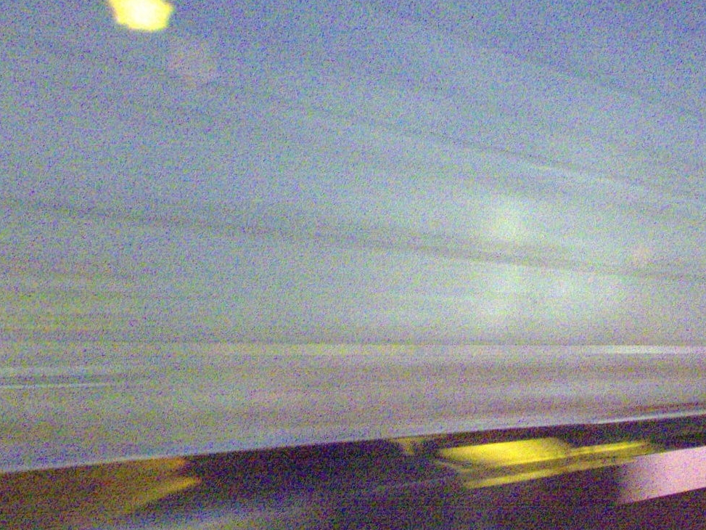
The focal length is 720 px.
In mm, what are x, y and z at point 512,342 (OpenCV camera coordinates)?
(865, 401, 3796)

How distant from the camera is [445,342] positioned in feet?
11.7

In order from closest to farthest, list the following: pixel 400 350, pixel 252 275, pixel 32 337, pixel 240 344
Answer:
1. pixel 32 337
2. pixel 240 344
3. pixel 252 275
4. pixel 400 350

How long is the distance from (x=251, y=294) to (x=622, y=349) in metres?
2.31

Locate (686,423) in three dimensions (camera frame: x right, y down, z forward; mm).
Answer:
(2641, 1207, 5310)

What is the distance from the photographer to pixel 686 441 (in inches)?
298

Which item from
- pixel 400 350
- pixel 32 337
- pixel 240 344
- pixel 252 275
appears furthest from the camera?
pixel 400 350

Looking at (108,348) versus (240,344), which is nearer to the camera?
(108,348)

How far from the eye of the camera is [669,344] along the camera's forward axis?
4437 mm

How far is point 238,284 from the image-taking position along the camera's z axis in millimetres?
3171

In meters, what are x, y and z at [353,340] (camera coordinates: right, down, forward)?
(0.01, 0.33, 3.29)

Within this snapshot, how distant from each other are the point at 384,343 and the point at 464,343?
1.61ft

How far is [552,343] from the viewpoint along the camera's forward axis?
3.93 meters

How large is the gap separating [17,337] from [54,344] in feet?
0.37

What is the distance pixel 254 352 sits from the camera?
3077mm

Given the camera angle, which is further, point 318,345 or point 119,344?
point 318,345

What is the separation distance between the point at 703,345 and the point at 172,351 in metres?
3.53

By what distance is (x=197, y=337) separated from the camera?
2941 millimetres

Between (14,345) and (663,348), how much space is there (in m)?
3.59

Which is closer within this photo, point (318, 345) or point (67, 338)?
point (67, 338)

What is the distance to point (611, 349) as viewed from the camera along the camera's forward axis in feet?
13.7

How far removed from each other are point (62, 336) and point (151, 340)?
291mm

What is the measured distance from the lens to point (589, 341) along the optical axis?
4.09 m
